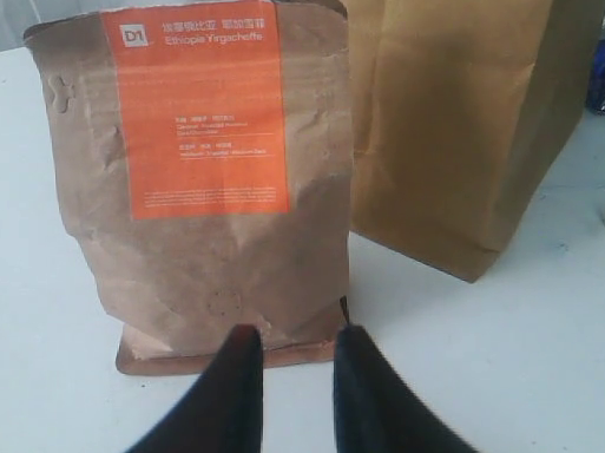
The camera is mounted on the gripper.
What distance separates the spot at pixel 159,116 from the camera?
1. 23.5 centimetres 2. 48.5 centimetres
1.
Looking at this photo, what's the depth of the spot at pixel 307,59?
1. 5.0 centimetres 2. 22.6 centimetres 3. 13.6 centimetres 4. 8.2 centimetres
2.
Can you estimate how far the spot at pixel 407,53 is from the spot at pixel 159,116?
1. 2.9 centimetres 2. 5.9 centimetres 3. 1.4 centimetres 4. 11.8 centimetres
4.
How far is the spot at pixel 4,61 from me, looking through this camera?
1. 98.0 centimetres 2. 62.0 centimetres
2.
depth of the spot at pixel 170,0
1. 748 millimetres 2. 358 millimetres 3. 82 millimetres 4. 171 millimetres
1.
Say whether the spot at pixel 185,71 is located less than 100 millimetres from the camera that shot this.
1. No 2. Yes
1.
